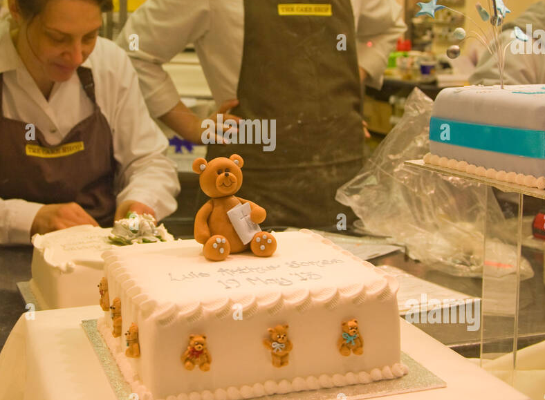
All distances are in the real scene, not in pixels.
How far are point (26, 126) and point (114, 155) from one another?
0.26 m

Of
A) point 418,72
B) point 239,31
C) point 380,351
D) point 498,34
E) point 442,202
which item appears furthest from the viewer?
point 418,72

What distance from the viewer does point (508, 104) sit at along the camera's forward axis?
1.17 metres

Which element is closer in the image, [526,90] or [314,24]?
[526,90]

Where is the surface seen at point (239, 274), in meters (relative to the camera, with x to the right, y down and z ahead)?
(-0.04, 0.09, 0.94)

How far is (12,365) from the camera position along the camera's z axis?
1.05m

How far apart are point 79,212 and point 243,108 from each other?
2.25 feet

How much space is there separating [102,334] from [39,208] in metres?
0.85

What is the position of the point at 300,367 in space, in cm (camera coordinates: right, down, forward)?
(3, 18, 90)

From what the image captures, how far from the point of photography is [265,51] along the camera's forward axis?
229 cm

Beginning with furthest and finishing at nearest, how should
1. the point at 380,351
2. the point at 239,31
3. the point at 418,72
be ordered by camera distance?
the point at 418,72 → the point at 239,31 → the point at 380,351

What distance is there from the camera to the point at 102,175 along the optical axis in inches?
80.9

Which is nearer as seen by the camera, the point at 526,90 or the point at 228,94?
the point at 526,90

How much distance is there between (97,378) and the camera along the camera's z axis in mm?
917

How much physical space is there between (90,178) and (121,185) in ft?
0.39

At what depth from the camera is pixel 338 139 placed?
7.79 ft

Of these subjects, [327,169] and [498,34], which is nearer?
[498,34]

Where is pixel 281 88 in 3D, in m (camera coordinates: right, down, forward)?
(0.03, -0.32, 2.30)

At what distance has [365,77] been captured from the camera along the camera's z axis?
261 centimetres

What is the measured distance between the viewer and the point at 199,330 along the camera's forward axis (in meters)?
0.86

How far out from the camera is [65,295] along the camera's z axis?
1.31 m

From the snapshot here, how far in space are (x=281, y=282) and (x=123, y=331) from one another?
20 centimetres

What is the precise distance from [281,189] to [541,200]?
0.90 m
